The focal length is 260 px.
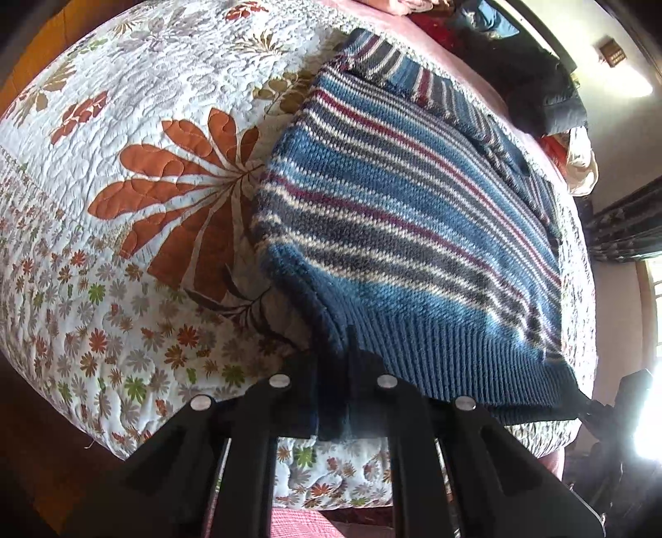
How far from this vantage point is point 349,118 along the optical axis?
214 mm

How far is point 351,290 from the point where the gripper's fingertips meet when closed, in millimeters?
49

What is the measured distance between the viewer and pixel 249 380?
0.130 metres

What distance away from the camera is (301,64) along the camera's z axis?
0.758 feet

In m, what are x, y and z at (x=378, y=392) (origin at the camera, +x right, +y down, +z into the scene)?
(0.015, 0.039, 0.075)

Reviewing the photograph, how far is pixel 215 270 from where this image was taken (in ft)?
0.489

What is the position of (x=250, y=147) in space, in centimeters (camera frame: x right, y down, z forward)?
(-6.5, -9.9, 17.8)

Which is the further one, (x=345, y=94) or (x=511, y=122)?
(x=511, y=122)

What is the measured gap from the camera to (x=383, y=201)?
0.200 meters

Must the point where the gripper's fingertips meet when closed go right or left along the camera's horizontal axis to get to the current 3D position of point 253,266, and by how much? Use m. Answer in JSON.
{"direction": "left", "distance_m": 0.051}

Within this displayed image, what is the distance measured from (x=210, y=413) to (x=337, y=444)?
9.8 cm

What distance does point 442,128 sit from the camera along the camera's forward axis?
0.277 m

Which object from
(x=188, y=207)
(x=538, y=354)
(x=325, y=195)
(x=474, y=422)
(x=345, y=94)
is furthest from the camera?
(x=538, y=354)

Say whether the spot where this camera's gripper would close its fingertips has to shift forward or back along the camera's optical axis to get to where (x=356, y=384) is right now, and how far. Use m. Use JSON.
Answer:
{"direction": "back", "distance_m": 0.051}

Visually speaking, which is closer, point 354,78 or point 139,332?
point 139,332

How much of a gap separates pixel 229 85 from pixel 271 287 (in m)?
0.205

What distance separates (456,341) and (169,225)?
23.8 centimetres

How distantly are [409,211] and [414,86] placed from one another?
23.8 cm

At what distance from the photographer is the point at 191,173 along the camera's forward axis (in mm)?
155

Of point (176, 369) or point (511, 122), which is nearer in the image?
point (176, 369)

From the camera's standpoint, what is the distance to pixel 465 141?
0.301m

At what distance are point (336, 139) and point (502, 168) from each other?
29.8 centimetres

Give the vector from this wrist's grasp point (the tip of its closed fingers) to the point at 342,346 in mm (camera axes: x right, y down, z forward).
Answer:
(4, -3, -25)

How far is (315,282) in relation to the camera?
0.131m

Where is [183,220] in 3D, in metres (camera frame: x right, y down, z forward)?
(-0.100, -0.034, 0.147)

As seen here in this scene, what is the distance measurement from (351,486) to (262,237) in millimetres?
165

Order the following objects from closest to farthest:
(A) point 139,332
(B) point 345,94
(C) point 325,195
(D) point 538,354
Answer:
(A) point 139,332 < (C) point 325,195 < (B) point 345,94 < (D) point 538,354
